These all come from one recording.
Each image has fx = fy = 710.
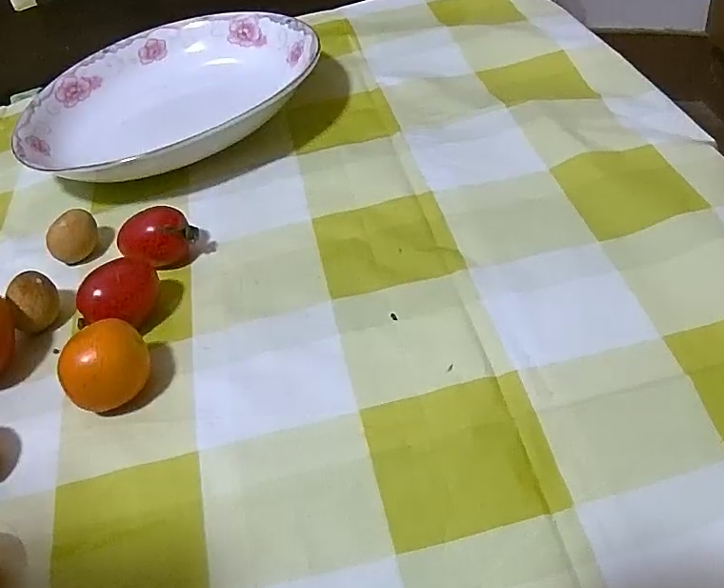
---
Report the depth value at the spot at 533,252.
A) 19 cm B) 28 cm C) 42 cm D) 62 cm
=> B)
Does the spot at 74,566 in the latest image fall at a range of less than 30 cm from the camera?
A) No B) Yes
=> B)
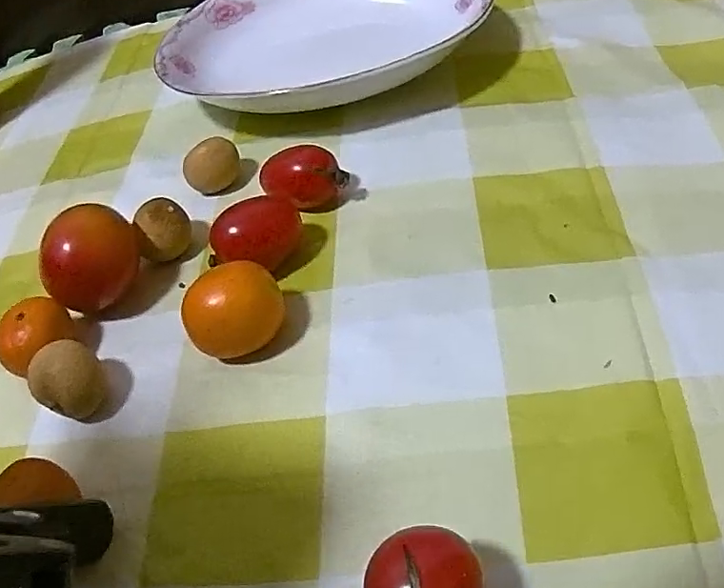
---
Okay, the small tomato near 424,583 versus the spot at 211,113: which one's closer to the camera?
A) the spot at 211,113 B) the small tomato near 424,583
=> B)
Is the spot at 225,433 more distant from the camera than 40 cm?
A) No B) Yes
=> A)
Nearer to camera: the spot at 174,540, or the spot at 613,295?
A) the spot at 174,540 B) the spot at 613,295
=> A)
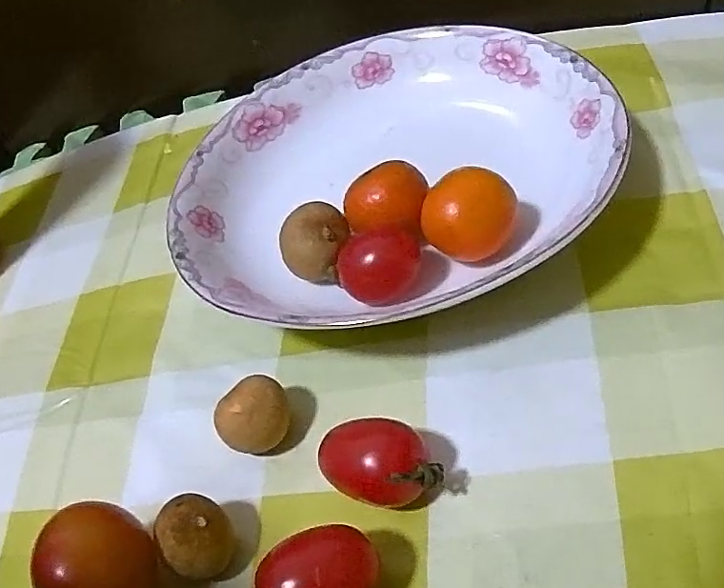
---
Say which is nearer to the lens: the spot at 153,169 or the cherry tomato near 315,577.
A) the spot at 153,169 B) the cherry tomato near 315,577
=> B)
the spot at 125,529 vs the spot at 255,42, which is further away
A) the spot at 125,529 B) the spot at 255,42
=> B)
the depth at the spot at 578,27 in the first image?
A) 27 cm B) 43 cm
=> B)
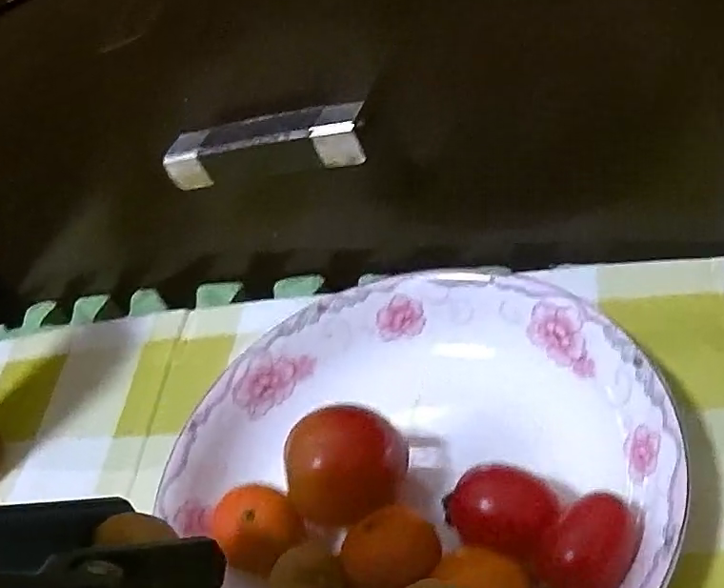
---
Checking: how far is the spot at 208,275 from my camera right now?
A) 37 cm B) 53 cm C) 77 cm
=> A)
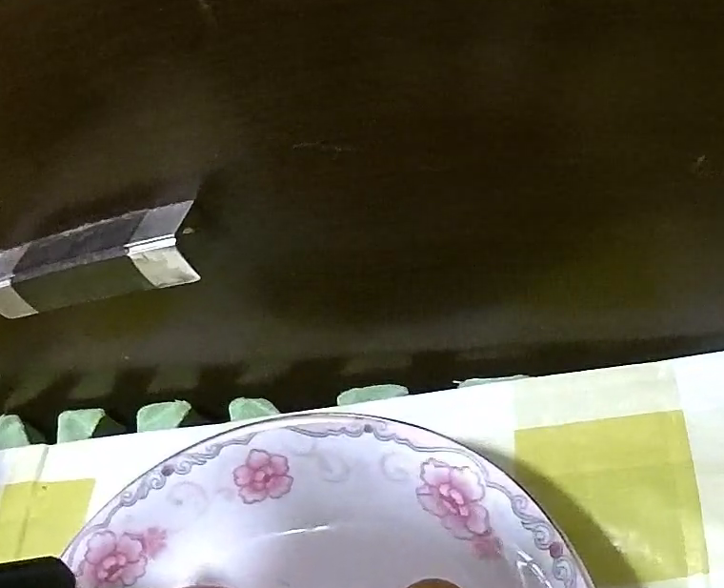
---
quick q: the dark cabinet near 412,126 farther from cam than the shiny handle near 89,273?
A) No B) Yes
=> A)
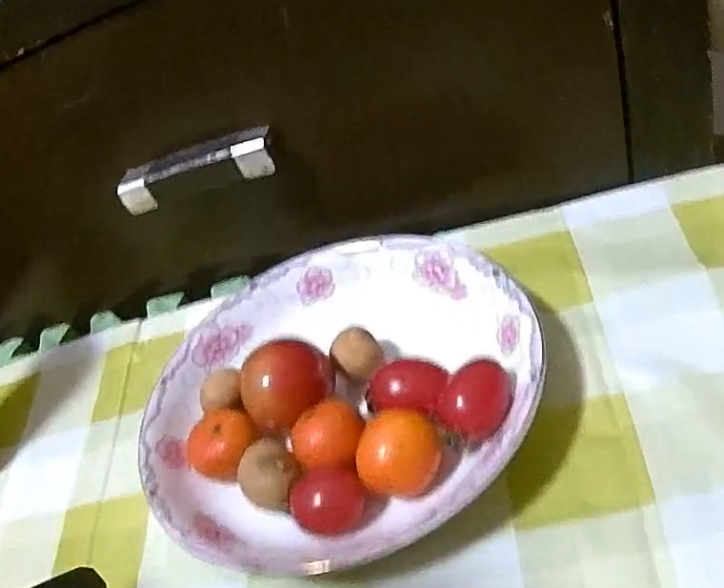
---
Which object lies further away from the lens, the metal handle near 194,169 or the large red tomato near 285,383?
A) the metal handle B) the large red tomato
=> A)
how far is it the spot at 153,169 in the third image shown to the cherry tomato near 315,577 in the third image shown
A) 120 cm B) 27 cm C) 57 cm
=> B)
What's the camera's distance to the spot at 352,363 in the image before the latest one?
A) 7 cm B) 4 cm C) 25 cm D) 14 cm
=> C)
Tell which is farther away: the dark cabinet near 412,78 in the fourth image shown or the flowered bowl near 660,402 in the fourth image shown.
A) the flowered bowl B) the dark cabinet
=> B)
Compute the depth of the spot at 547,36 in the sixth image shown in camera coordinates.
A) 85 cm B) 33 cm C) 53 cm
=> B)
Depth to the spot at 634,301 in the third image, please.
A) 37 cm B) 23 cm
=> B)
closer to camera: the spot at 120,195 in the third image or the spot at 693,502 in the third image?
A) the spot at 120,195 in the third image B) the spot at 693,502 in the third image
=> B)
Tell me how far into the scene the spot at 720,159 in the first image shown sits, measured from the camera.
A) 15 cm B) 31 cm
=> B)
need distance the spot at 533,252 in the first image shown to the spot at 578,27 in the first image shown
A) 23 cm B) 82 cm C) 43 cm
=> A)
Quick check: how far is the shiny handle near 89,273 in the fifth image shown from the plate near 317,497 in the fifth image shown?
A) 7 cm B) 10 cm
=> B)
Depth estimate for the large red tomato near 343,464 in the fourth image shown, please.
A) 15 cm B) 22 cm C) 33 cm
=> B)
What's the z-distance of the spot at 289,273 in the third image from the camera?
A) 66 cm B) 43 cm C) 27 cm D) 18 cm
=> C)
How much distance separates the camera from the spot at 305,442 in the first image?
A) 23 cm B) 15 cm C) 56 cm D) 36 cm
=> A)
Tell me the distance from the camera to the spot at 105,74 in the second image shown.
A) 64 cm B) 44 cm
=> B)
